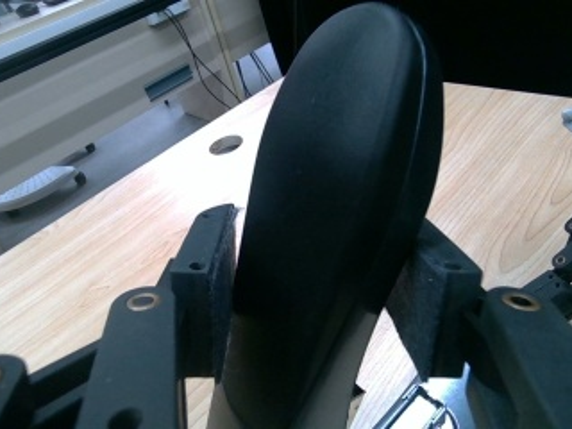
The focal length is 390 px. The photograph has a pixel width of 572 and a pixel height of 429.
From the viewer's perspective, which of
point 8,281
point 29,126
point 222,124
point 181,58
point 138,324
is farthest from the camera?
point 181,58

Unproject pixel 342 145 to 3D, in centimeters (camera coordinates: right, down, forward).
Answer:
(1.1, -1.3, 7.4)

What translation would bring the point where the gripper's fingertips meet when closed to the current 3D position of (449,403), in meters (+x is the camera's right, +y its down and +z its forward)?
(0.089, 0.100, 0.110)

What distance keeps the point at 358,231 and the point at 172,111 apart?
2360mm

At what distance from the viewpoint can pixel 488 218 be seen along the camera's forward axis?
1.110 feet

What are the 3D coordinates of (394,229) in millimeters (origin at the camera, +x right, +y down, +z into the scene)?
(21, 3, 76)

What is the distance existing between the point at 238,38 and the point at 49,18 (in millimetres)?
735

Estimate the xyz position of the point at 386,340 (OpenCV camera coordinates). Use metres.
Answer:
(0.071, 0.089, 0.276)

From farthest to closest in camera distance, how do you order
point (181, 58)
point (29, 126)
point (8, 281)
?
point (181, 58) > point (29, 126) > point (8, 281)

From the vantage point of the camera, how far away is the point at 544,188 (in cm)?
34.9

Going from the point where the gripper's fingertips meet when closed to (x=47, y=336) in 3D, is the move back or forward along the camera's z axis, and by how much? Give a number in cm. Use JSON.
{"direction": "forward", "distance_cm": 23.5}

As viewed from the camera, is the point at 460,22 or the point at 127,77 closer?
the point at 460,22

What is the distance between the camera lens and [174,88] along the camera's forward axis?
1.551m

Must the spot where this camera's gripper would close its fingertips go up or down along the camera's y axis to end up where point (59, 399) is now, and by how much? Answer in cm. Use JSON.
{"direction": "down", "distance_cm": 2.2}

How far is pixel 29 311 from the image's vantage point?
0.380 m

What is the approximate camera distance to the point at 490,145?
0.410 metres

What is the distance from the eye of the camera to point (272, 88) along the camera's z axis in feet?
2.159

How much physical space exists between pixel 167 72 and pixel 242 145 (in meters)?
1.146

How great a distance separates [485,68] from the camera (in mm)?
1040

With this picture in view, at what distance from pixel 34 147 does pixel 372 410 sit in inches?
56.29

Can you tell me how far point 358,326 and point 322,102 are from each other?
47 millimetres

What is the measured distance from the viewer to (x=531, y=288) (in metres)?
0.227

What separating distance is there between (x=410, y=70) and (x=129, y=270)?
380mm

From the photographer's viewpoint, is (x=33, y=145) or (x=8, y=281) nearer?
(x=8, y=281)

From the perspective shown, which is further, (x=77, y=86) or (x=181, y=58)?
(x=181, y=58)

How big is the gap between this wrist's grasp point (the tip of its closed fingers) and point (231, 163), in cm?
40.4

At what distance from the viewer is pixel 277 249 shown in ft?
0.276
